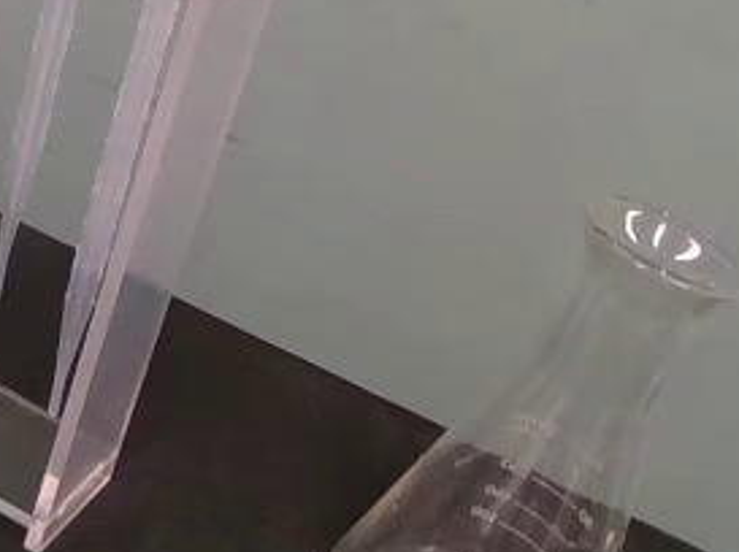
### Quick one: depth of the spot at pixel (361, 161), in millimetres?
688 mm.

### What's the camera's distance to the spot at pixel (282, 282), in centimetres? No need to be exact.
73 cm.

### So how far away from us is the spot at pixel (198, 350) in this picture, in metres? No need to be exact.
0.43 m.

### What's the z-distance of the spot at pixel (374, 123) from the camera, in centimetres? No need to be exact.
68 cm.

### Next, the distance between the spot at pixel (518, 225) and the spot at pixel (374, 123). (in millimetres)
111 mm.

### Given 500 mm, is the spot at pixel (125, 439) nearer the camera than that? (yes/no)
Yes.

